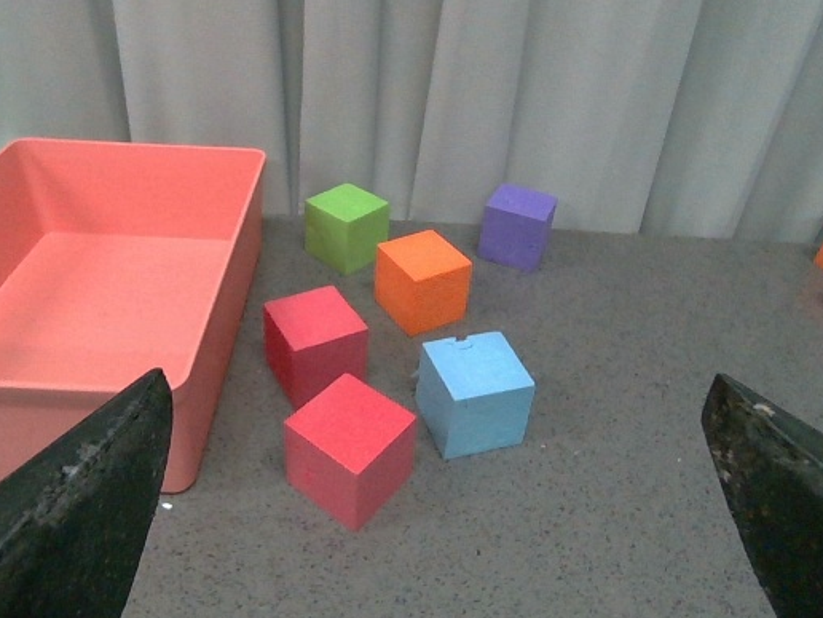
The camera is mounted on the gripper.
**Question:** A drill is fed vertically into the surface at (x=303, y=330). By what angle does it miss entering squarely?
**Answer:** 1 degree.

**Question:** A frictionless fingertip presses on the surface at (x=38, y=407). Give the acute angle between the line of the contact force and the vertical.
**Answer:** 83 degrees.

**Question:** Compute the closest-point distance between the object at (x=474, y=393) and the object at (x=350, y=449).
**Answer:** 3.0 cm.

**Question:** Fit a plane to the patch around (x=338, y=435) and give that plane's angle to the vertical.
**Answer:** 88 degrees.

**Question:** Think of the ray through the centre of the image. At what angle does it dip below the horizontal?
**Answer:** 36 degrees.

